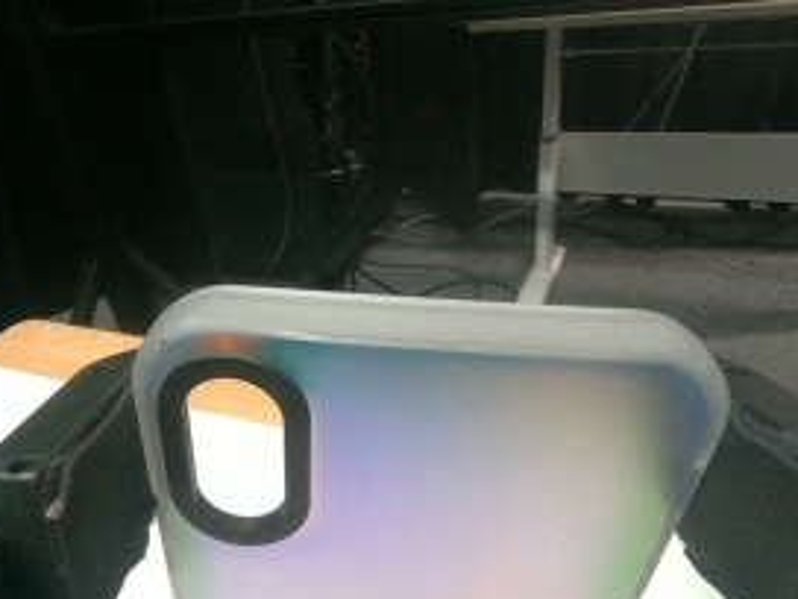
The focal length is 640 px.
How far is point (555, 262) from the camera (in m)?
1.799
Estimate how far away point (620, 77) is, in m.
1.576
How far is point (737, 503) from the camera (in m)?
0.079
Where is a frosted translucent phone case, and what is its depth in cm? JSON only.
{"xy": [456, 515], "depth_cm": 7.9}
